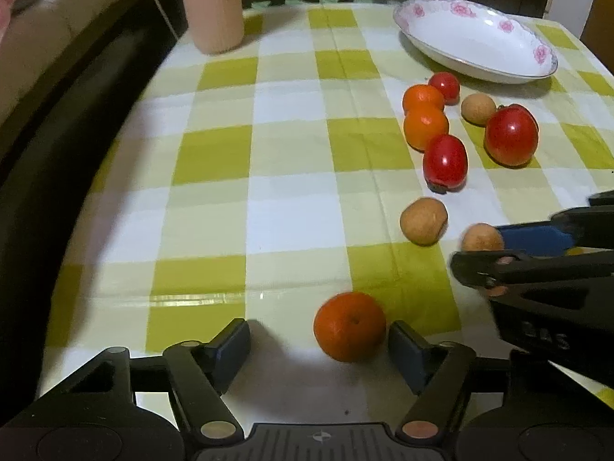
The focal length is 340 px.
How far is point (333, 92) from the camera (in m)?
0.270
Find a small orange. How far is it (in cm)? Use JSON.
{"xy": [351, 321], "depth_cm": 14.6}
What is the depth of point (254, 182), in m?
0.218
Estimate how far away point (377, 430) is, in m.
0.061
